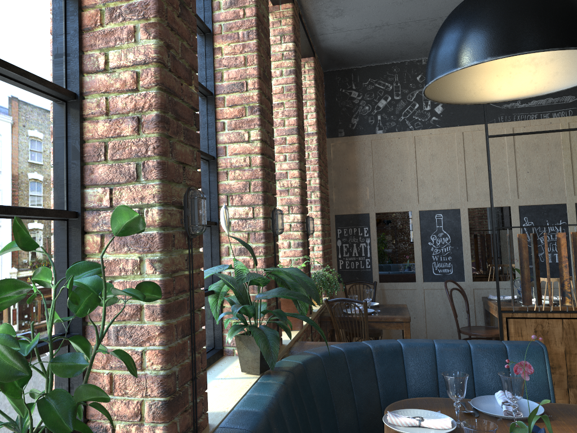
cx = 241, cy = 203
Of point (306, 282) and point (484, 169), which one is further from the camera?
point (484, 169)

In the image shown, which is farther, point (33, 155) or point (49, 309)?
point (33, 155)

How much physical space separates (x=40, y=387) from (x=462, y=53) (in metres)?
1.45

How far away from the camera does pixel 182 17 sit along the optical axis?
156cm

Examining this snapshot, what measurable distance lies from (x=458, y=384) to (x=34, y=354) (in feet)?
5.04

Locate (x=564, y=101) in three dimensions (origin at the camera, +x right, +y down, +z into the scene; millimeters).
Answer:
(3295, -1044, 5061)

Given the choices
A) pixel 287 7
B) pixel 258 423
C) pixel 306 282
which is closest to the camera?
pixel 258 423

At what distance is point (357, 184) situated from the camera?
5569 millimetres

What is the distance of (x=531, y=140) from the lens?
511 cm

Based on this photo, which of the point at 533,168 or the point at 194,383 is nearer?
the point at 194,383

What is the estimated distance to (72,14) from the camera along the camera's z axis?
1.45m

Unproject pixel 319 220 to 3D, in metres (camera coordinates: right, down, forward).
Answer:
(0.76, 0.16, 4.87)

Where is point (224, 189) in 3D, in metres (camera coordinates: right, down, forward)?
(-0.09, -0.07, 2.59)

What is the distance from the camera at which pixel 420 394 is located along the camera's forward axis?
2560 millimetres

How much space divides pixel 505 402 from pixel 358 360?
714 millimetres

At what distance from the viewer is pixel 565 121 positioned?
5.03m

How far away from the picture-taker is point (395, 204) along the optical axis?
17.9ft

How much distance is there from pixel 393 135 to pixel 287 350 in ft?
11.3

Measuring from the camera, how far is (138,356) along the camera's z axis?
135 cm

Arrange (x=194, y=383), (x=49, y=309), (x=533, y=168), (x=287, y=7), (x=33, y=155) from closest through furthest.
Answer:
(x=49, y=309)
(x=33, y=155)
(x=194, y=383)
(x=287, y=7)
(x=533, y=168)

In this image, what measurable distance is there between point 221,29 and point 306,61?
2523mm

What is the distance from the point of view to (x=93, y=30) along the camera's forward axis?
1459mm

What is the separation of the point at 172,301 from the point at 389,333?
4533 mm
